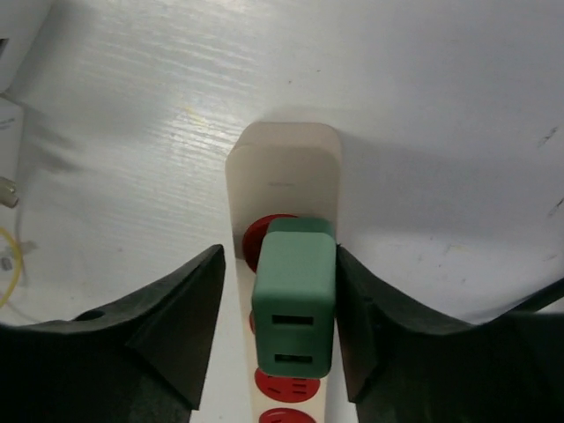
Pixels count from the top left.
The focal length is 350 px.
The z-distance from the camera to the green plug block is 4.2 in.
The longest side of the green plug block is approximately 2.2 in.
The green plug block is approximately 1.0 in in width.
